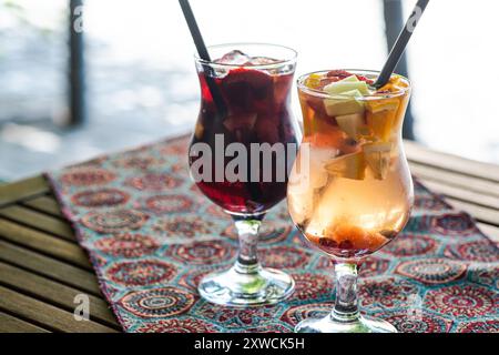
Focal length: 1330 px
Tip to tip, the ice cube seen at <234, 58> measures about 1 in.
Along the camera's viewing axis, the green fruit piece seen at <347, 87> is 37 in out.
The actual length of the stemmed cocktail glass seen at <349, 181> is close to 7 in.
The estimated length of the glass rim seen at <345, 97> is 3 in.
The longest side of the glass foot base seen at <345, 326> is approximately 3 in.
The stemmed cocktail glass seen at <349, 181> is approximately 3 in in width.
Looking through the camera, the glass rim seen at <345, 97> is about 36 in away.
